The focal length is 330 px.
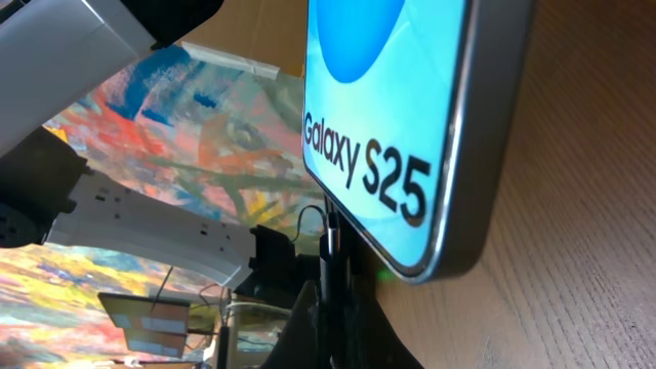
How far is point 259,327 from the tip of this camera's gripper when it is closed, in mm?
1742

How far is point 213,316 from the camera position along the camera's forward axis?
6.218ft

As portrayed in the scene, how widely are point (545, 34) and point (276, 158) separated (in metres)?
0.916

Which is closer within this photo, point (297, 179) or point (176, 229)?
point (176, 229)

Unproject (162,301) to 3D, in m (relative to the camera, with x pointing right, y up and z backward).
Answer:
(-0.757, -0.554, -1.540)

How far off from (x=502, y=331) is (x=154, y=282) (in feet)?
6.463

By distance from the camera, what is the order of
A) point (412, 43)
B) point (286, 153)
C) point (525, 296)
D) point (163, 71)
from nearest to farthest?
1. point (412, 43)
2. point (525, 296)
3. point (163, 71)
4. point (286, 153)

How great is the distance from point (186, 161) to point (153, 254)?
0.823m

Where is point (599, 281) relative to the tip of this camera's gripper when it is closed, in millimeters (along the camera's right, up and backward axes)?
(163, -24, -101)

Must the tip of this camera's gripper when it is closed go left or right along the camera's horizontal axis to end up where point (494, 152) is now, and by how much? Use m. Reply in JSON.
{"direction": "right", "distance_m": 0.017}

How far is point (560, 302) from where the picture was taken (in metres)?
0.214

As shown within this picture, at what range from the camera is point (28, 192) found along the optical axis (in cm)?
27.3

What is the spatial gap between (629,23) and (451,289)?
23.3 cm

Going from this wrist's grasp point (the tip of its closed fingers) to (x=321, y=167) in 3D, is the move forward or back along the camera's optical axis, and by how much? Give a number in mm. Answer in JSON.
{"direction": "back", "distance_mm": 17}

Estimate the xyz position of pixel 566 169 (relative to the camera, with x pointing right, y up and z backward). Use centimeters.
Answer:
(16.4, 0.9, -22.4)

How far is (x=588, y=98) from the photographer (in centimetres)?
21.7

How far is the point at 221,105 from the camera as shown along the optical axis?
0.939m

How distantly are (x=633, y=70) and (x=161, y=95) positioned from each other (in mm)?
966

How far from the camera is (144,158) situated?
108.3cm

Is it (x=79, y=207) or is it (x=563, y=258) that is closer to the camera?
(x=563, y=258)

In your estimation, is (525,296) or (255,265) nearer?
(525,296)

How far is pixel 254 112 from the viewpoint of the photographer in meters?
0.963

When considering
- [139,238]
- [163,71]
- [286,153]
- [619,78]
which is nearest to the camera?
[619,78]

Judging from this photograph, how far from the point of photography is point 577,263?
20.8 cm

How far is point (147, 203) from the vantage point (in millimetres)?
345

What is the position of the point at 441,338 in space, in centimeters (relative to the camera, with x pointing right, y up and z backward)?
(10.8, -14.5, -30.8)

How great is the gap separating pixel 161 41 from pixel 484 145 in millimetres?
216
